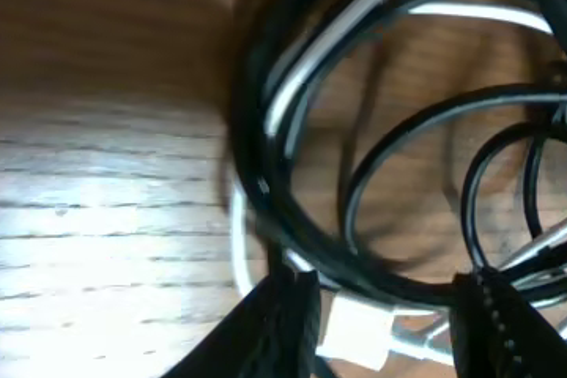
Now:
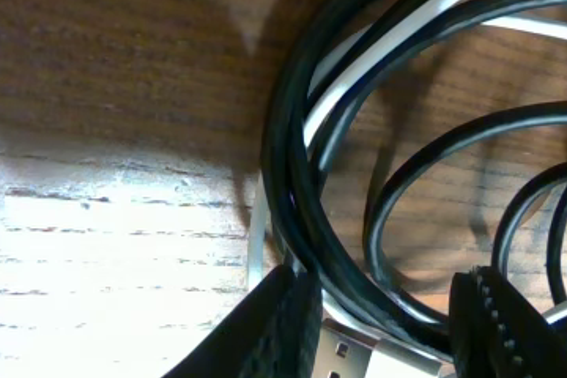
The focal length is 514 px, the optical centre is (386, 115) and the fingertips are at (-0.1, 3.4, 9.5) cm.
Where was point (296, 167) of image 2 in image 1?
[265, 165]
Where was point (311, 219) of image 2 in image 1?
[285, 208]
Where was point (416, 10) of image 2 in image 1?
[350, 6]
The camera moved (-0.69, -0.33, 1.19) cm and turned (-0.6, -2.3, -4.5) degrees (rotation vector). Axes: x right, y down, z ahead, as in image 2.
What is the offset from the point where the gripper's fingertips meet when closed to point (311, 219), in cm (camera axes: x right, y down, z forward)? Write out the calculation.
Match in image 1: (285, 208)
Lens distortion: small
Corrected for the turn = (285, 208) rotated by (0.6, 2.3, 4.5) degrees = (300, 194)
Disparity in y = 194 - 219 = -25 px
Pixels from centre = 194 - 115 = 79 px
Depth = (focal length · move down - pixels from centre · move ahead) / disparity = (514 · (-0.33) - 79 · 1.19) / (-25) = (-169.62 - 94.01) / (-25) = -263.63 / (-25) = 10.5 cm
Right of the camera = (x - centre x) · depth / focal length = (311 - 386) · 10.5 / 514 = -1.5 cm
Down from the camera = (y - centre y) · depth / focal length = (219 - 115) · 10.5 / 514 = 2.1 cm
Offset = (right, down, depth) - fingertips = (-1.5, 2.1, 10.5) - (-0.1, 3.4, 9.5) = (-1.4, -1.3, 1.0) cm
If I closed now, would that point be between the fingertips? maybe
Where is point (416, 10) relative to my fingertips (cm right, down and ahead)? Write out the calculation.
Match in image 1: (350, 6)
Lens distortion: small
Corrected for the turn = (350, 6) rotated by (0.6, 2.3, 4.5) degrees = (379, -1)
Disparity in x = 379 - 416 = -37 px
Pixels from centre = 379 - 386 = -7 px
Depth = (focal length · move right - pixels from centre · move ahead) / disparity = (514 · (-0.69) - (-7) · 1.19) / (-37) = (-354.66 - (-8.33)) / (-37) = -346.33 / (-37) = 9.4 cm
Right of the camera = (x - centre x) · depth / focal length = (416 - 386) · 9.4 / 514 = 0.5 cm
Down from the camera = (y - centre y) · depth / focal length = (10 - 115) · 9.4 / 514 = -1.9 cm
Offset = (right, down, depth) - fingertips = (0.5, -1.9, 9.4) - (-0.1, 3.4, 9.5) = (0.6, -5.3, -0.1) cm
If I closed now, would that point be between the fingertips? no
